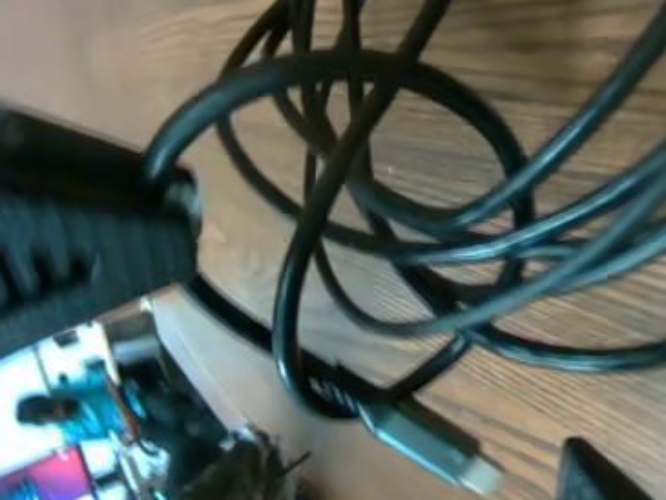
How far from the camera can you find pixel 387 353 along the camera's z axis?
29.1 cm

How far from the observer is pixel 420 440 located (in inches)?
4.91

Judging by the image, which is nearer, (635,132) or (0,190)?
(0,190)

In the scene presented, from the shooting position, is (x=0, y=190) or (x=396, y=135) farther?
(x=396, y=135)

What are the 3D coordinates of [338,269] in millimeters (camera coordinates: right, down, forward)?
(4, 10, 315)

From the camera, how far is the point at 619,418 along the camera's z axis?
0.166m

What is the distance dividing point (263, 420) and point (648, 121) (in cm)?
46.7

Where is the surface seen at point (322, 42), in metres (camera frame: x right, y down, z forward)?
(-0.004, -0.092, 0.266)

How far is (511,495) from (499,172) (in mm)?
131

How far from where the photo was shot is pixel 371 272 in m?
0.284

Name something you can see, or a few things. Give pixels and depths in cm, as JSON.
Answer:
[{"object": "silvery plug", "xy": [440, 449], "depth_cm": 12.4}]

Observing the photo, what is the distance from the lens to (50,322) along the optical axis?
0.103 m

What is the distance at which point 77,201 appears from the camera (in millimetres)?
92

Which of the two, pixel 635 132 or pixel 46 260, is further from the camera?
pixel 635 132

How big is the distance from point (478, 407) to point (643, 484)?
0.076m

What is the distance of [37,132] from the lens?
0.094m

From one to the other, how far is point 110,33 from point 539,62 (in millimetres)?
606

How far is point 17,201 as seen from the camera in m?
0.088
